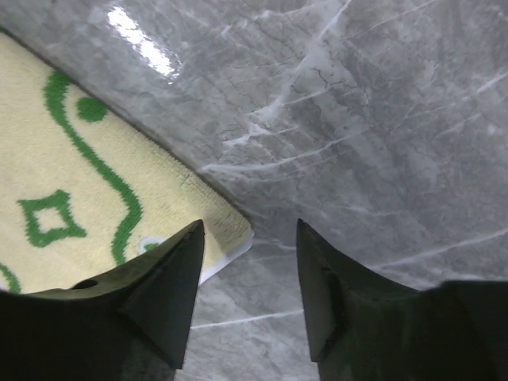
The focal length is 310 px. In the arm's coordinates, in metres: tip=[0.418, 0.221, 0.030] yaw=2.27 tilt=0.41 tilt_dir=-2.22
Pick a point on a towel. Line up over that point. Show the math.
Towel: at (94, 194)
Spot straight below the gripper: (252, 212)
Offset right in the picture ≈ -0.081 m
Offset up in the picture ≈ 0.009 m
Picture right, in the arm's axes = (cos(yaw), sin(yaw)) = (cos(2.27), sin(2.27)) = (-0.644, 0.765)
Picture up, in the arm's axes = (-sin(yaw), cos(yaw)) = (-0.765, -0.644)
Move = offset right * picture right + offset up * picture up = -0.081 * (-0.644, 0.765) + 0.009 * (-0.765, -0.644) = (0.045, -0.068) m
New position = tip + move = (0.418, 0.221) + (0.045, -0.068) = (0.463, 0.153) m
Length of the move = sqrt(0.045^2 + (-0.068)^2) = 0.082 m
Lined up before the move (within 0.02 m)? 0.082 >= 0.02, so no
